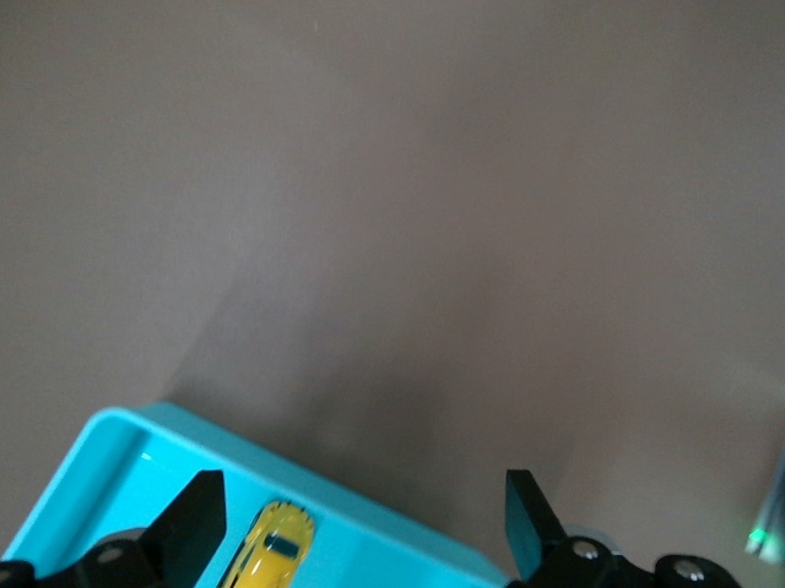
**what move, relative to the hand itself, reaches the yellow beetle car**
Left: 7.3 cm; down: 12.2 cm; forward: 15.3 cm.

